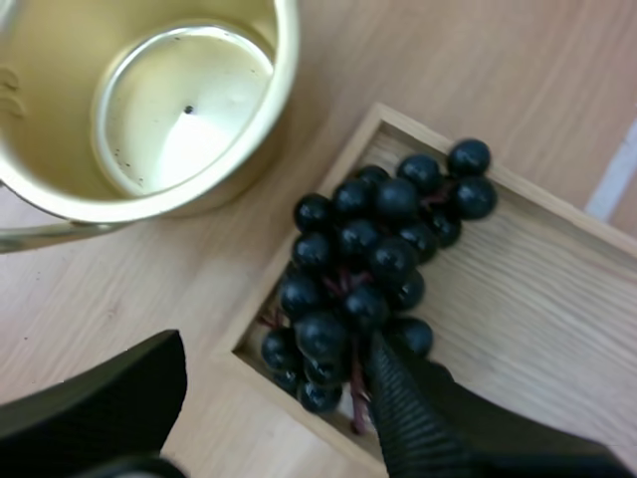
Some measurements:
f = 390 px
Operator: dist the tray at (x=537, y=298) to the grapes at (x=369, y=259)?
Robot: approximately 9.8 cm
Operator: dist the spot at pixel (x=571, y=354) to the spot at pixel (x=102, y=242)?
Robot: approximately 27.3 cm
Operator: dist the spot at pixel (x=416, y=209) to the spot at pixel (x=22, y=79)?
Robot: approximately 21.6 cm
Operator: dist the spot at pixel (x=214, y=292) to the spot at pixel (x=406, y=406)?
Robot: approximately 16.5 cm
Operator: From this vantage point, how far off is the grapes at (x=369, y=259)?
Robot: approximately 16.0 cm
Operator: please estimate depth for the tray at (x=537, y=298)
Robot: approximately 19.4 cm
